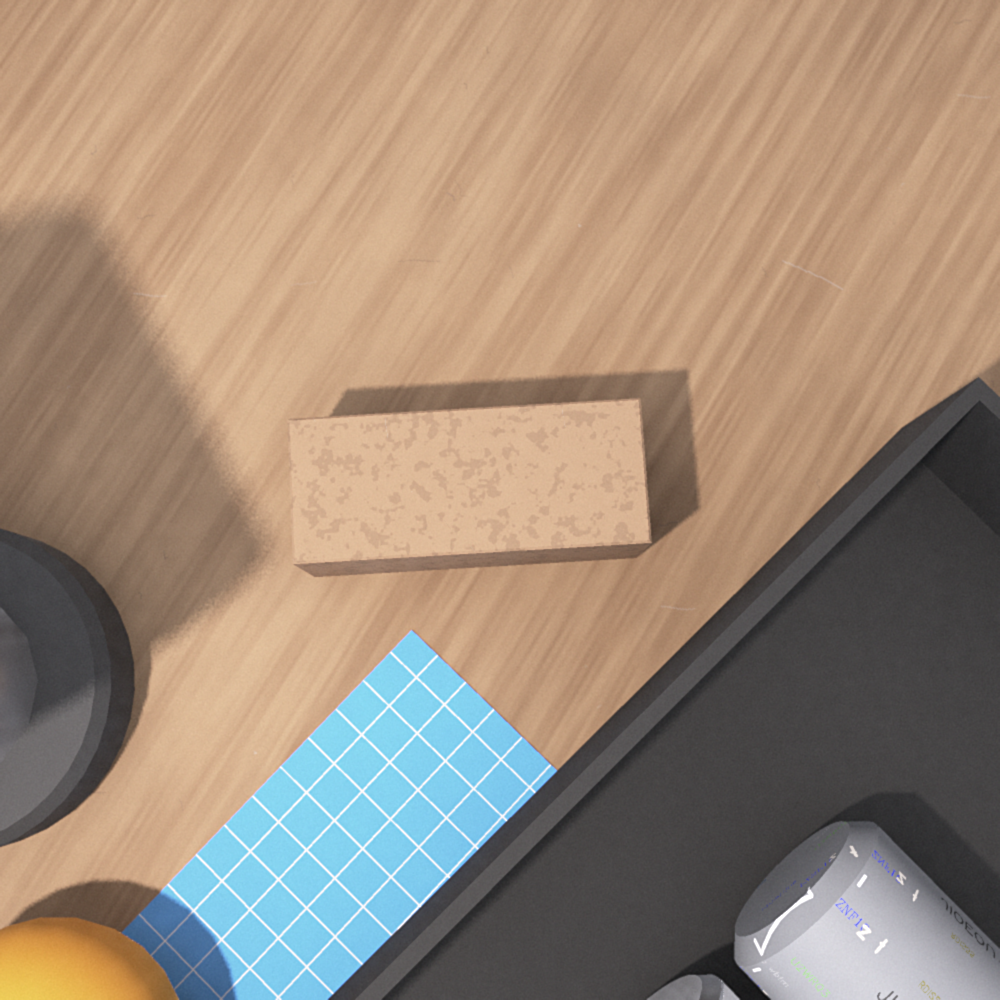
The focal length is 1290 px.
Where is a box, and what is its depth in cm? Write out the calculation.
Position in the image: (468, 488)
Endpoints: (290, 498), (646, 477)
Apparent size = √((646 − 290)² + (498 − 477)²) = 357 px
True size ≈ 11.2 cm
Depth = focal length × true size / apparent size = 1290 × 11.2 / 357 = 40.5 cm
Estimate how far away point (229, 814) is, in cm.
43.9
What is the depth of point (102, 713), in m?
0.412
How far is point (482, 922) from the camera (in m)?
0.430
